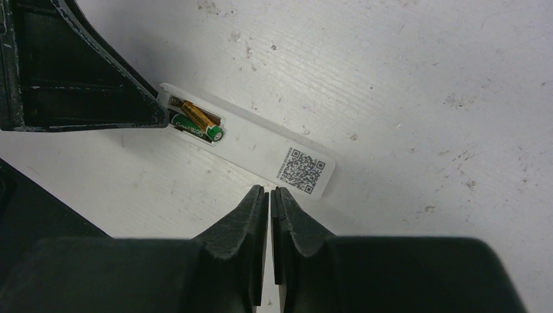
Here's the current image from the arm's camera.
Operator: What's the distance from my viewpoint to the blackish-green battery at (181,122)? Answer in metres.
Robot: approx. 0.232 metres
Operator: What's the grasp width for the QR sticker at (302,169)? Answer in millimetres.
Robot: approx. 31 millimetres
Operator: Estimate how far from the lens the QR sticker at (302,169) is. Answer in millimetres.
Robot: approx. 227 millimetres
